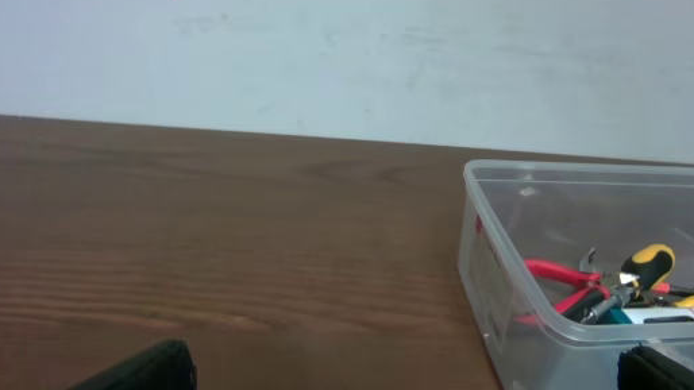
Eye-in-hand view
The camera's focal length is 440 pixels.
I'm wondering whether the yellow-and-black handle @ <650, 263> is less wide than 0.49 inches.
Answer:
Nope.
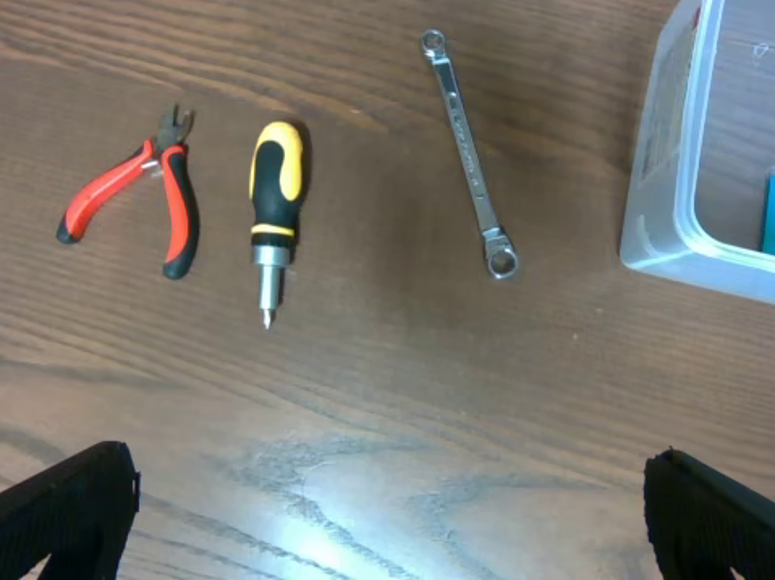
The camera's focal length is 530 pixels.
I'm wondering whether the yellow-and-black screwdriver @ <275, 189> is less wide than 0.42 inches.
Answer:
Nope.
